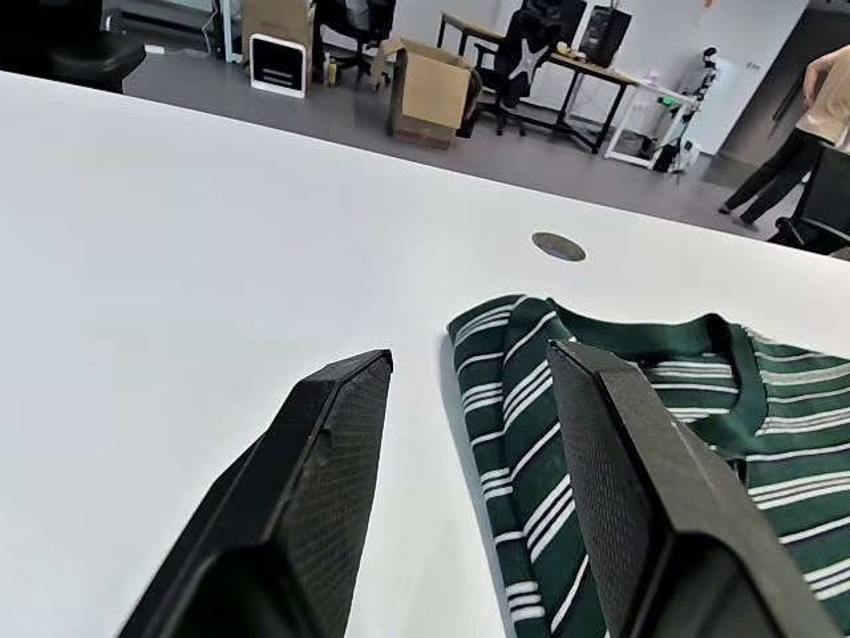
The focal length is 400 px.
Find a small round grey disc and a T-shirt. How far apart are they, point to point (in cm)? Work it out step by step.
Small round grey disc: at (553, 245), depth ~ 41.6 cm
T-shirt: at (763, 399), depth ~ 26.3 cm
Offset across the image ~ 16.6 cm
Depth offset = 41.6 - 26.3 = 15.3 cm
Total distance = sqrt(offset across the image**2 + depth offset**2) = sqrt(16.6**2 + 15.3**2) = 22.6 cm
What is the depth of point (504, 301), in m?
0.24
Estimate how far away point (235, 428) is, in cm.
17.1
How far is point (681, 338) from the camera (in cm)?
28.2
